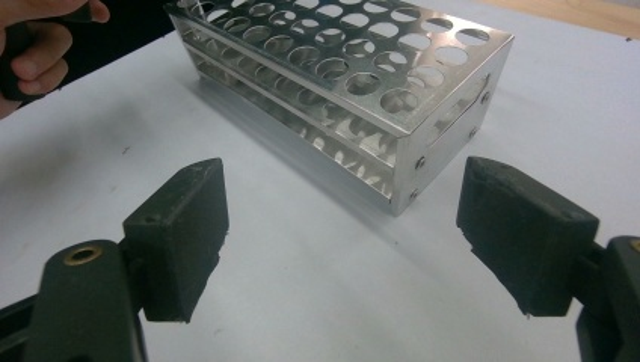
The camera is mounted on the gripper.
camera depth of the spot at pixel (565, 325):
16.0 cm
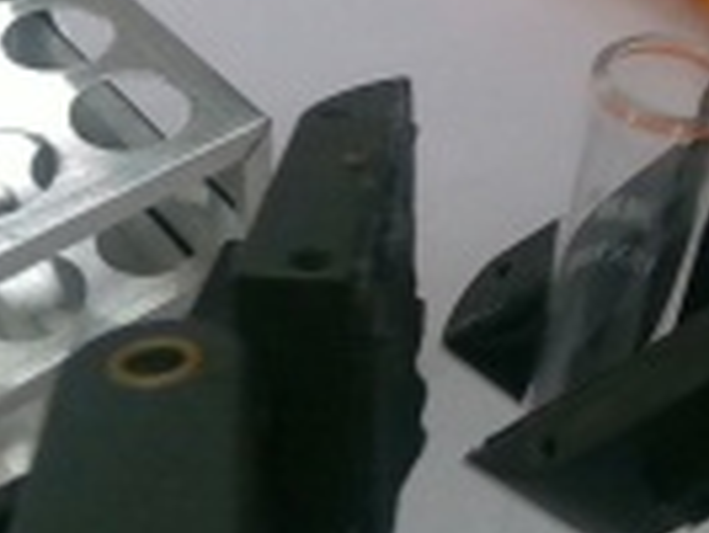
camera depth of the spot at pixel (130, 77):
20.0 cm
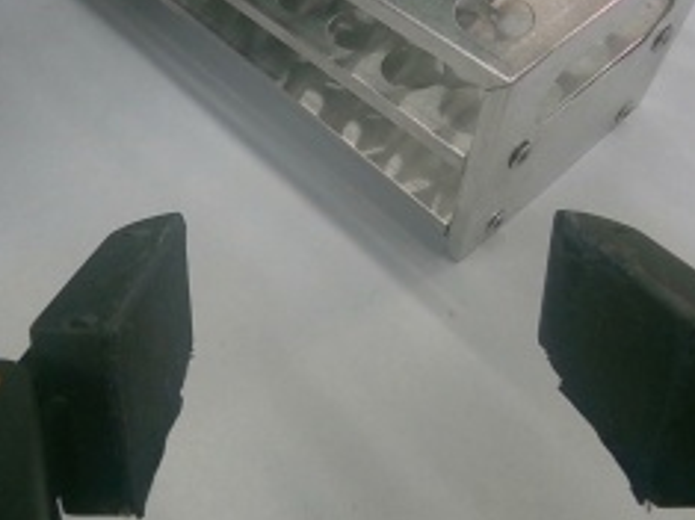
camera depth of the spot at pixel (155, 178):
22.0 cm
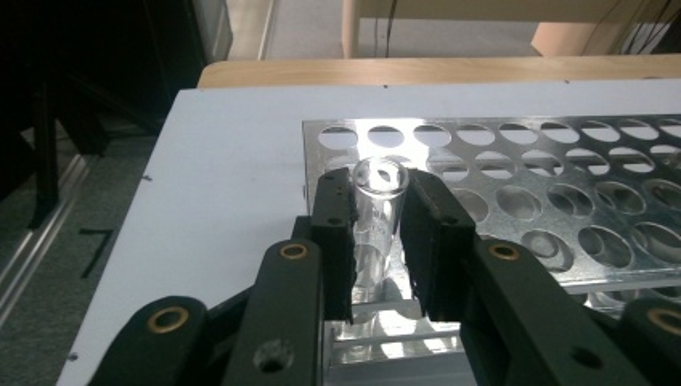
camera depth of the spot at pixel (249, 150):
27.6 cm
